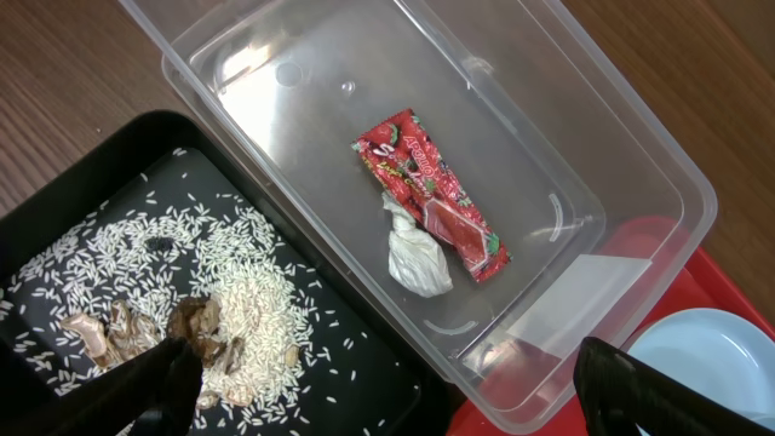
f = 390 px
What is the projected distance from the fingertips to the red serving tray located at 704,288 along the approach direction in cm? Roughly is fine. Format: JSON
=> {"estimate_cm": 20}
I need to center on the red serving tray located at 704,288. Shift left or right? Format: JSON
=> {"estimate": "right"}
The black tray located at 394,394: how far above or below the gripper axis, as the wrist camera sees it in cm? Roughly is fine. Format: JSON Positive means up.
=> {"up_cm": -16}
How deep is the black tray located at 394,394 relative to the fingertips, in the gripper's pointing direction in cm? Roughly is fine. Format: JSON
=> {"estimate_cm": 12}
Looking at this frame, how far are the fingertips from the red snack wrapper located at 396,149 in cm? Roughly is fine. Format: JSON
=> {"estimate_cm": 20}
